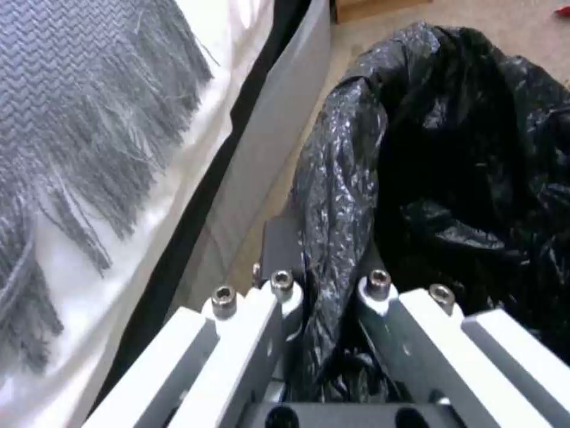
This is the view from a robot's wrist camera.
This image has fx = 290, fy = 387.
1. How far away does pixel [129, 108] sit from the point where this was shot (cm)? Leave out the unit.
28.7
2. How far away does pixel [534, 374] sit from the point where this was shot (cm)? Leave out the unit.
6.3
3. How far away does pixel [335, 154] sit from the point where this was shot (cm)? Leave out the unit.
11.4
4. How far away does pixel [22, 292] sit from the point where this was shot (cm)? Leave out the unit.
20.6
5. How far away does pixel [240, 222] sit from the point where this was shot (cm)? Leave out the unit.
70.6
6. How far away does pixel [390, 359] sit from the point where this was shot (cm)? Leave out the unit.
9.0
